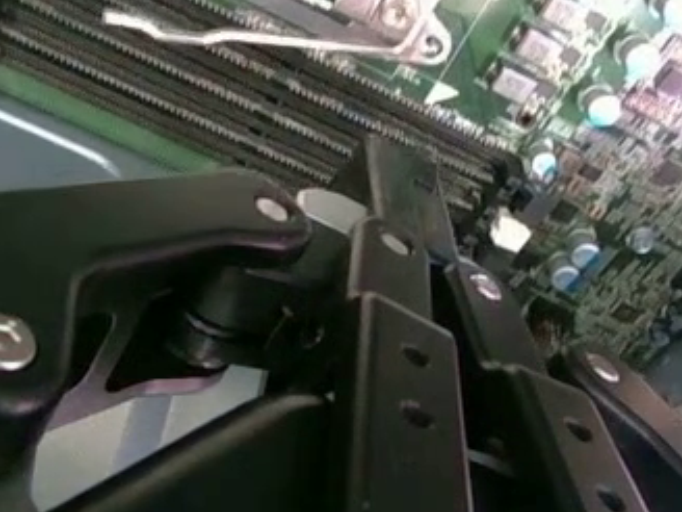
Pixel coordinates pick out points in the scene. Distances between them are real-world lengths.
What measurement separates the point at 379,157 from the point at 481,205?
0.073 meters

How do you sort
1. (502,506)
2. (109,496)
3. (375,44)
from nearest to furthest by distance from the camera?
(109,496) → (502,506) → (375,44)

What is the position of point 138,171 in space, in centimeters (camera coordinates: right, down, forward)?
(-5.5, -2.3, 22.0)

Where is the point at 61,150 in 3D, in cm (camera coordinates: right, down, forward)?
(-7.3, -2.7, 21.2)

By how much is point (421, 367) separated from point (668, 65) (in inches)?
5.81

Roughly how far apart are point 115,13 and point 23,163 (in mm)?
44

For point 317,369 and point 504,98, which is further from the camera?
point 504,98

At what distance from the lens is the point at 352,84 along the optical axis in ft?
0.687

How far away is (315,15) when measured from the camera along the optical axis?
198 millimetres

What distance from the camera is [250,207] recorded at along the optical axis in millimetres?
109

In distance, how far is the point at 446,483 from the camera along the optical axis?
76mm

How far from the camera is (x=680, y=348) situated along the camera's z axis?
0.249m

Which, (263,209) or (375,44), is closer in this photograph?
(263,209)

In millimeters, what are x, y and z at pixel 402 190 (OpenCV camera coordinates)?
(11, -11, 144)

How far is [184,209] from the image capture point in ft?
0.335

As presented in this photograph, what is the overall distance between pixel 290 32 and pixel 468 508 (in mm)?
151

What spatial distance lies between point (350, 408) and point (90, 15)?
152 mm

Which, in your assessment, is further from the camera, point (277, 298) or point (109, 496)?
point (277, 298)

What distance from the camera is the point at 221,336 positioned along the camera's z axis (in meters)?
0.108

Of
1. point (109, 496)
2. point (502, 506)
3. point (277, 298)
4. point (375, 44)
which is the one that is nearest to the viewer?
point (109, 496)

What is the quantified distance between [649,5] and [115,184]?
0.489 ft

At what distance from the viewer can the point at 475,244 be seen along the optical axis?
0.221m

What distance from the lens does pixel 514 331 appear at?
11.8 cm
